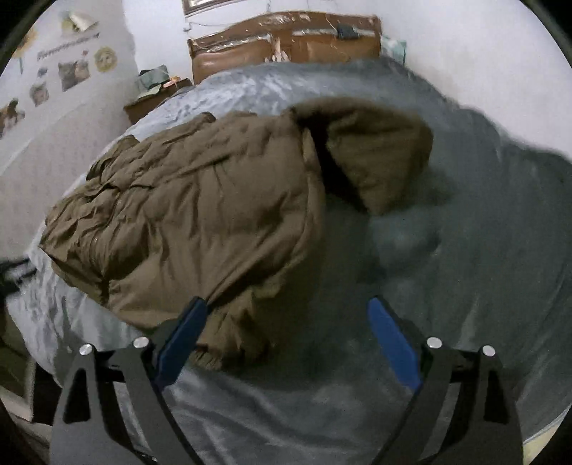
Operator: Not the pixel distance, the real one: how far is the spot at pixel [397, 64] from the spot at pixel [402, 270]?
Robot: 162.9 centimetres
Operator: Is the camera closer to the spot at pixel [398, 64] than to the spot at pixel [131, 89]?
Robot: Yes
Operator: Of the spot at pixel [161, 122] and the spot at pixel [402, 270], which lies nearer to the camera?
Robot: The spot at pixel [402, 270]
Operator: Need the camera-distance difference: the spot at pixel [397, 64] minus the spot at pixel [390, 343].
Robot: 95.8 centimetres
Operator: How far is the spot at pixel [398, 64] away from the spot at pixel [363, 403]?
Robot: 177.8 centimetres
Operator: Quick one: depth of the spot at pixel [363, 403]?
Robot: 15.3 centimetres
Operator: Roughly how far is the spot at pixel [390, 343] from the spot at pixel [161, 122] in the actual scene?
Robot: 114.4 centimetres
